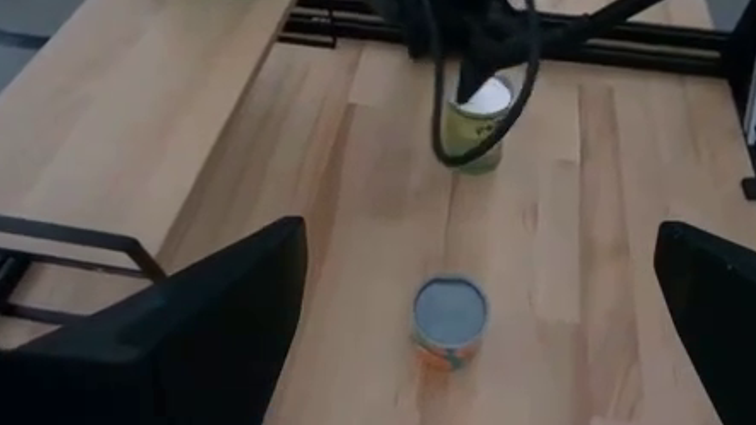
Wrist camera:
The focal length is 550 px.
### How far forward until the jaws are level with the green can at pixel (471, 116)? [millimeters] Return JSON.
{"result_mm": 402}

